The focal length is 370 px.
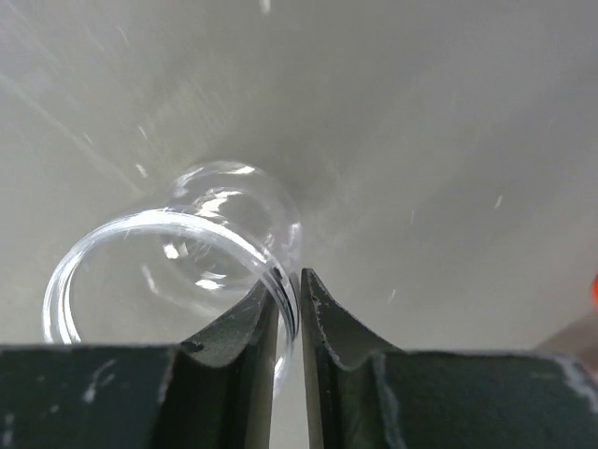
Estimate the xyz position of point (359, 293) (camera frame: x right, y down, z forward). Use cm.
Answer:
(3.9, 4.2, 23.7)

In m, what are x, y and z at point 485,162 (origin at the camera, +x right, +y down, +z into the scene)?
(0.106, -0.037, 0.206)

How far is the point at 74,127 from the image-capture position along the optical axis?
0.191 m

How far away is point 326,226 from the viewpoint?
21.8 centimetres

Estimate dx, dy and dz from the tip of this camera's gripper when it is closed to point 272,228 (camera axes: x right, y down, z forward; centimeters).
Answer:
(-1.2, -1.9, 7.2)

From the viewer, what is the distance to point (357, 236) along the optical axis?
0.221 metres

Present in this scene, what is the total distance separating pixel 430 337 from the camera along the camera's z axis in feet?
0.831

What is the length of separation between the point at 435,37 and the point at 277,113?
8.8 cm

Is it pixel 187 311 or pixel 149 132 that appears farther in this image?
pixel 187 311

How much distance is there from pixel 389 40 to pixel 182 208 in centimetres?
14.2

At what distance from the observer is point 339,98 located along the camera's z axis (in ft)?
0.624

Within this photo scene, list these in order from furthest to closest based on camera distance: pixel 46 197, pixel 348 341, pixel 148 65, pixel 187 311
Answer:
pixel 187 311 > pixel 46 197 > pixel 148 65 > pixel 348 341

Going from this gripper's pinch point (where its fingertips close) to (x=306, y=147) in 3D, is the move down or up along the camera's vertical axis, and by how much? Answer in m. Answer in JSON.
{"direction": "up", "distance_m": 0.064}

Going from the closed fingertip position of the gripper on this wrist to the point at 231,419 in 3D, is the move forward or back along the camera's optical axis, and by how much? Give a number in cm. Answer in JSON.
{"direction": "back", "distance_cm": 9.3}

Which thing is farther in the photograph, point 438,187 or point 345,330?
point 438,187

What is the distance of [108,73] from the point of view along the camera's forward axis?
7.13 inches

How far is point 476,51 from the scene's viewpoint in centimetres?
18.4

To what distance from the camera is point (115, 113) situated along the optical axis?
0.189 metres

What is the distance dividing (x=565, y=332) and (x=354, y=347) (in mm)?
261

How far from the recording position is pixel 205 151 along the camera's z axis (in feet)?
0.650

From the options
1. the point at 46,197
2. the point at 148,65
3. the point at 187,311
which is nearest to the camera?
the point at 148,65

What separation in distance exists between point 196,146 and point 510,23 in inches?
6.73

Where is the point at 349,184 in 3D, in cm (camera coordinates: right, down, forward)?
(2.9, -2.4, 20.9)

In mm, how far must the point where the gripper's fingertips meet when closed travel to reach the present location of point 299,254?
77

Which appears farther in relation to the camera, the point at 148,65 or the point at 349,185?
the point at 349,185

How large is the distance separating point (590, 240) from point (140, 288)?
0.288 meters

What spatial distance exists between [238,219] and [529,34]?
181 millimetres
